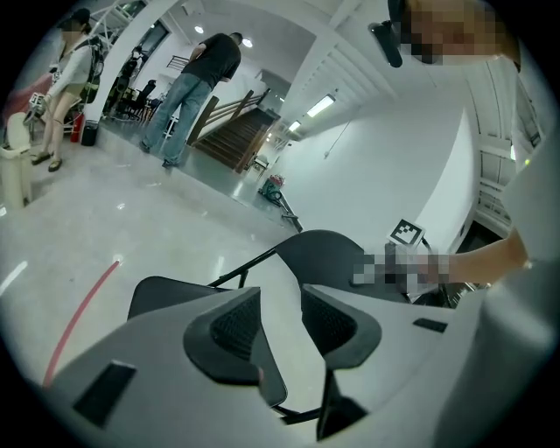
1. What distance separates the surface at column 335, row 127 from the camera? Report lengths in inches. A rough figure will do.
That's 98 inches.
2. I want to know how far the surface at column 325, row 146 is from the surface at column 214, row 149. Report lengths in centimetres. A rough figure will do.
Roughly 269 centimetres in a straight line.
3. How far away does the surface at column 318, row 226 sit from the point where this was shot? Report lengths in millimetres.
Around 1615 millimetres.
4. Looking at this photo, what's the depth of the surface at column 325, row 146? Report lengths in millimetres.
Somewhere near 2533 millimetres.
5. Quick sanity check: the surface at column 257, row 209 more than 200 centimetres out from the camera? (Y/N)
N
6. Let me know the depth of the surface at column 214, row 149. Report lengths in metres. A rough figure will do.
It's 2.95 metres away.
